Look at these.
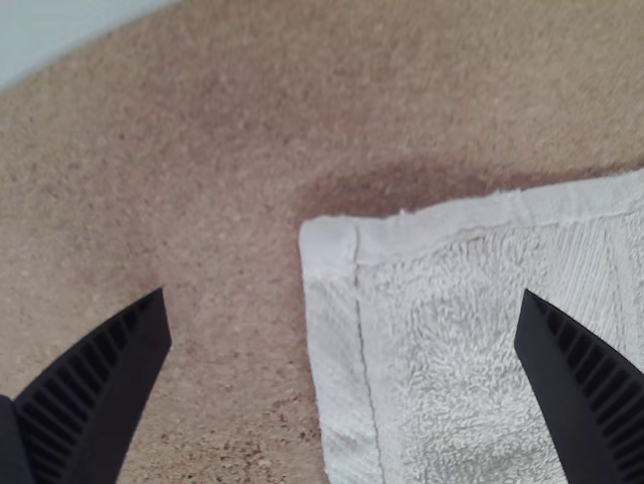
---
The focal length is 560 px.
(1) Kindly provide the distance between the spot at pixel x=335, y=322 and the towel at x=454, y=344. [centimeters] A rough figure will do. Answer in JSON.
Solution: {"estimate_cm": 3}
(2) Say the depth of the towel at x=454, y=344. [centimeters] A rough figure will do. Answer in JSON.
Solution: {"estimate_cm": 13}
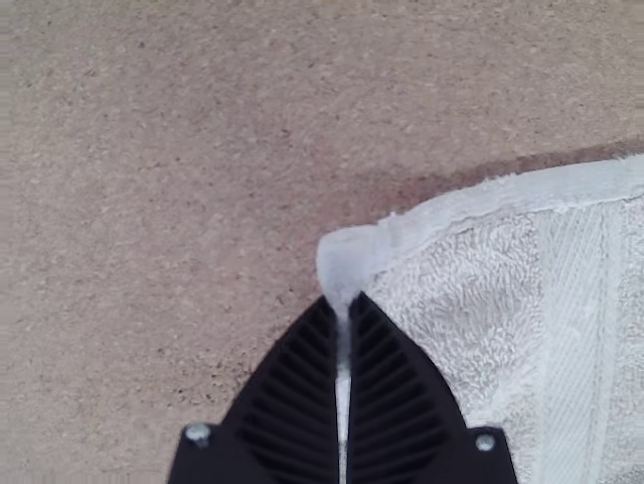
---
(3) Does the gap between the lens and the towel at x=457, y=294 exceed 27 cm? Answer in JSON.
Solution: {"estimate": false}
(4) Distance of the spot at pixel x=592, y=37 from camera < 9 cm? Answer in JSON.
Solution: {"estimate": false}
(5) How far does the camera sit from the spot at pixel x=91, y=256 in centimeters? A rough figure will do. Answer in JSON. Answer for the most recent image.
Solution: {"estimate_cm": 13}
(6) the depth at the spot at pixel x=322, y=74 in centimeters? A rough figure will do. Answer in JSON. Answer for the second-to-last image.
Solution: {"estimate_cm": 13}
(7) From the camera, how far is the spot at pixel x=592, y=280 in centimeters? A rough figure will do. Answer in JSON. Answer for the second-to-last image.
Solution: {"estimate_cm": 13}
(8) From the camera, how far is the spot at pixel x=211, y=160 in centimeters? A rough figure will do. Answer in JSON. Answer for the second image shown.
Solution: {"estimate_cm": 12}
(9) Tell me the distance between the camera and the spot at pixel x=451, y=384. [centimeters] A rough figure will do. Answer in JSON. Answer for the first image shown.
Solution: {"estimate_cm": 13}
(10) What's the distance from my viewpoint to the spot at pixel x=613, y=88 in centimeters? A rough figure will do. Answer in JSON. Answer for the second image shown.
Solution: {"estimate_cm": 12}
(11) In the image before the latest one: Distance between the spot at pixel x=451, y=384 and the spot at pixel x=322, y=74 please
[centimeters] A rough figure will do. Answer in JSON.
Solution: {"estimate_cm": 8}
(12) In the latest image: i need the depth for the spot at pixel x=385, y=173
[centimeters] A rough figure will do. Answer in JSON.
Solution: {"estimate_cm": 13}
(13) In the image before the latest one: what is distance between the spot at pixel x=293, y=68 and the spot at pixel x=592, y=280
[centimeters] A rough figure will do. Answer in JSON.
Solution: {"estimate_cm": 9}
